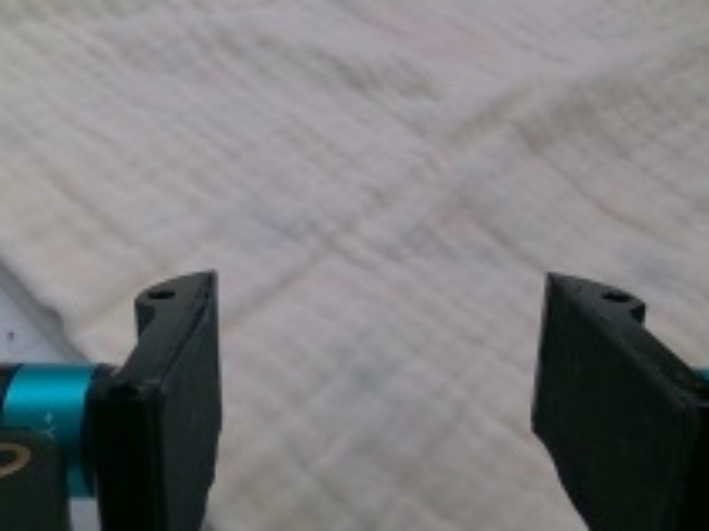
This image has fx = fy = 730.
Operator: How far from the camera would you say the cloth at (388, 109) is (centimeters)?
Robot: 22.0 centimeters.
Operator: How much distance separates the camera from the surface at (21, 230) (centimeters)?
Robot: 16.7 centimeters.
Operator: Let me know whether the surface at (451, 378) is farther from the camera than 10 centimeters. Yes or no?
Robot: Yes.
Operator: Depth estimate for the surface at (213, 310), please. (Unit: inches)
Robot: 3.8 inches.
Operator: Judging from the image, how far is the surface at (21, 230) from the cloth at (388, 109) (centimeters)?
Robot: 10.9 centimeters.
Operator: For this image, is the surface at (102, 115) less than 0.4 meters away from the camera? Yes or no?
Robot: Yes.
